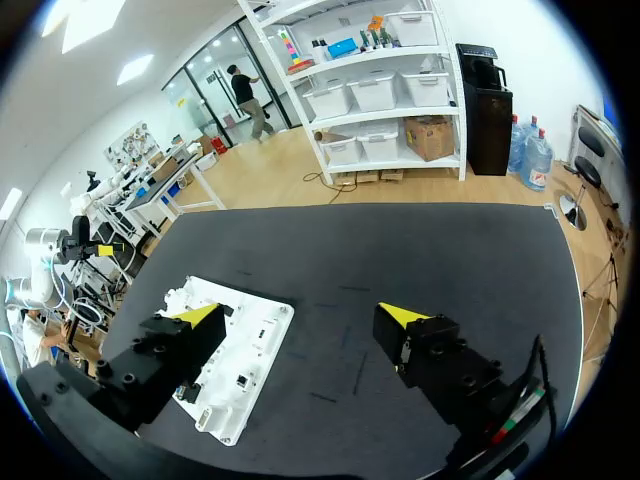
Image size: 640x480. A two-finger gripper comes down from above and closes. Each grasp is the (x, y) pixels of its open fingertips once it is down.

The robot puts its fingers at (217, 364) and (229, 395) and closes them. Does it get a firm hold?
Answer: No

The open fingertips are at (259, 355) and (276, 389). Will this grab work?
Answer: No

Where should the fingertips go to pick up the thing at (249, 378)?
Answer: [[240, 368], [256, 397]]

